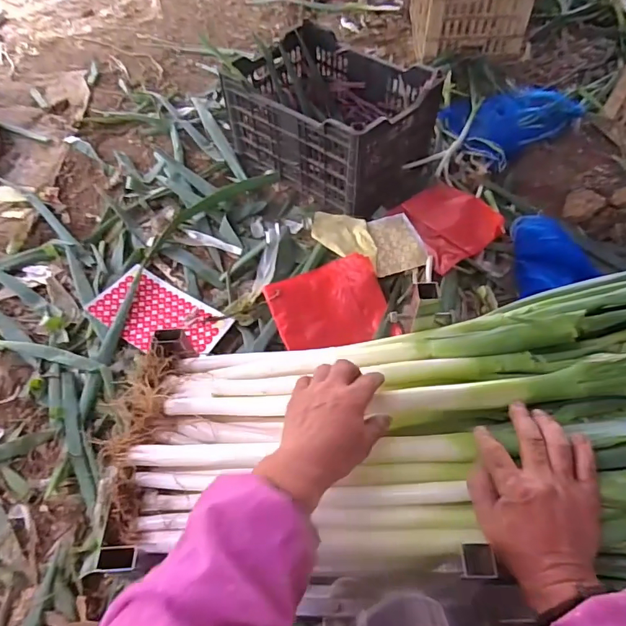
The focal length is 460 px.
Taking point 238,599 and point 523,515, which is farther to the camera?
point 523,515

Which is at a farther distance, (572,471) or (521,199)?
(521,199)

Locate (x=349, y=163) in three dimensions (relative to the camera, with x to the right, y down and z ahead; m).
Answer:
(0.083, -0.337, 1.031)

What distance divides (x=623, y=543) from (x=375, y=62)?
1.165 metres

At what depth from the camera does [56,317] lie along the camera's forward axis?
3.351ft

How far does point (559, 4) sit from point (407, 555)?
203.9 cm

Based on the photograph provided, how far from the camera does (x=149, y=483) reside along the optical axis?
0.499 m

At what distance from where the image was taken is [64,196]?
1246mm

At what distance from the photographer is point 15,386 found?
94.0cm

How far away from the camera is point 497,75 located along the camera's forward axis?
148.3 centimetres

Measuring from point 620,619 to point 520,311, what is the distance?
12.23 inches

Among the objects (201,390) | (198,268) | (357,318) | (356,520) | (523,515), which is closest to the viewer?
(523,515)

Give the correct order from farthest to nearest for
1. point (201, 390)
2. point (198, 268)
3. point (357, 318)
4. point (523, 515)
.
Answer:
point (198, 268)
point (357, 318)
point (201, 390)
point (523, 515)

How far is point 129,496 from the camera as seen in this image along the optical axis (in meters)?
0.504

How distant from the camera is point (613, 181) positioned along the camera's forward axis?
1.166 meters

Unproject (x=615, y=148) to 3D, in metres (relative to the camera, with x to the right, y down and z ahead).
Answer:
(0.859, -0.468, 1.295)

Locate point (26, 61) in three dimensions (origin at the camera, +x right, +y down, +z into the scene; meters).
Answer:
(-1.064, -0.935, 1.691)

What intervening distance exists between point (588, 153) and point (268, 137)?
891 millimetres

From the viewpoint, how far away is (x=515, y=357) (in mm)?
489

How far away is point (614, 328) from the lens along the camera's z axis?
48.1 cm

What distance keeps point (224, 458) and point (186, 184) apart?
90.7cm

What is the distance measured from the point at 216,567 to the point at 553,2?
2.153 meters

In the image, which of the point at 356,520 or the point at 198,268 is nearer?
the point at 356,520
